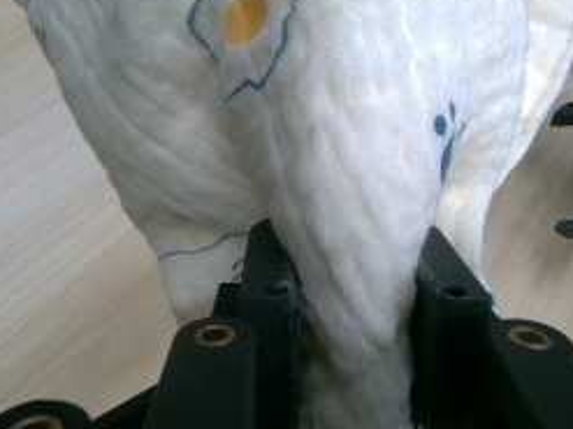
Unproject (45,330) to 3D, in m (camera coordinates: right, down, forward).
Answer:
(-0.114, 0.055, 0.238)

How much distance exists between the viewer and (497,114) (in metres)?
0.101

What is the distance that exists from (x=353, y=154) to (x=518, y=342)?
0.118ft

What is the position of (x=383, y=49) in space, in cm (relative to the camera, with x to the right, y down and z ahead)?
(1.5, -2.5, 7.5)

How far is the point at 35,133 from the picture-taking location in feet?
0.861

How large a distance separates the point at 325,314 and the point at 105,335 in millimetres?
194

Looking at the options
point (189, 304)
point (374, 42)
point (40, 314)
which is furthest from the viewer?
point (40, 314)

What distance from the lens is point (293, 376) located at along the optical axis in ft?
0.266

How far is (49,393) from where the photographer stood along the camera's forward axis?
0.232 m

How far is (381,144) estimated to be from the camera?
0.077 meters

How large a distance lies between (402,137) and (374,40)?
0.049ft

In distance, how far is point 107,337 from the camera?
0.811 feet

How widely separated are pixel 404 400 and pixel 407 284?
0.021 metres

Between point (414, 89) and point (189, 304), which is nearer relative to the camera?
point (414, 89)

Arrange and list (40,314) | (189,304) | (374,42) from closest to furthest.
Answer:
(374,42)
(189,304)
(40,314)

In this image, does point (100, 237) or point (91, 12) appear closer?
point (91, 12)

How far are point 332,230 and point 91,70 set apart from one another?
5.2 centimetres

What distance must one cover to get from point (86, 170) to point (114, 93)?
0.624ft

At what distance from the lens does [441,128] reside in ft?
0.272

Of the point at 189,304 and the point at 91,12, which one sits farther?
the point at 189,304

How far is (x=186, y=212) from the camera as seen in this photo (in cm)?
10.0

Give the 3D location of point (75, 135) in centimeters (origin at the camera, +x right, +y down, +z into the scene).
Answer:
(-11.2, -4.2, 26.9)

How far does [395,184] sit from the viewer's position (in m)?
0.078
